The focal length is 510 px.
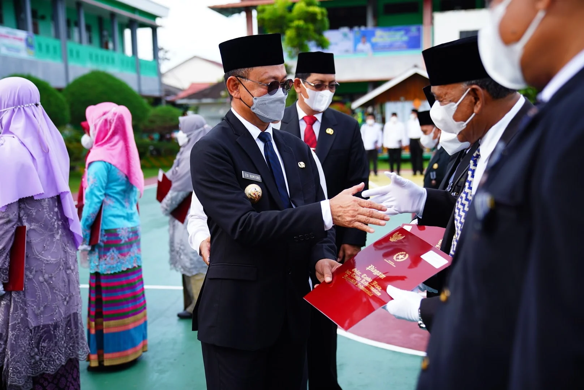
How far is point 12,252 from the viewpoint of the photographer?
278 cm

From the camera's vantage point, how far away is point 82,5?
2428 centimetres

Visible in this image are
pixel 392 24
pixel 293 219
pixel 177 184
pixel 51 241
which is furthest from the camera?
pixel 392 24

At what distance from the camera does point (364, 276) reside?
1812 mm

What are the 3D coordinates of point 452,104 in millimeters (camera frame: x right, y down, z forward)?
(568, -319, 1806)

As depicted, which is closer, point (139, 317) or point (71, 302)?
point (71, 302)

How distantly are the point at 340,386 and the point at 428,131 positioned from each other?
116 inches

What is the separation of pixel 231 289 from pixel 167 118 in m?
22.0

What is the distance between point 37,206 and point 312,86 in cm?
185

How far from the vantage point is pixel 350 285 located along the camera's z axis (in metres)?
1.83

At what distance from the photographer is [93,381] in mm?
3629

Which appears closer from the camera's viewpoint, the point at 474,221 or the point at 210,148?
the point at 474,221

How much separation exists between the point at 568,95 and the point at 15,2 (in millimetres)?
24057

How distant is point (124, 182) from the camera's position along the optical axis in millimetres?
3812

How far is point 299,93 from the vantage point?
351cm

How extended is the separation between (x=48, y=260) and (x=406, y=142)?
1529cm

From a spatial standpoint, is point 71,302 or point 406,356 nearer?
point 71,302

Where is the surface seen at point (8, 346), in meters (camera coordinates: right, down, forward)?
(-1.55, 0.83, 2.79)

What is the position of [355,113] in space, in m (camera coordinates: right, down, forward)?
(2.66, -3.40, 21.30)

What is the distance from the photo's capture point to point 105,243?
3.75 meters

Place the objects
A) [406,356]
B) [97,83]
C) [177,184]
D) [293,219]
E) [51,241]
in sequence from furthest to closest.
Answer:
[97,83], [177,184], [406,356], [51,241], [293,219]

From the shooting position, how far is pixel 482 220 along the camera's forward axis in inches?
33.8

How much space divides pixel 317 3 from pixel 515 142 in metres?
20.0
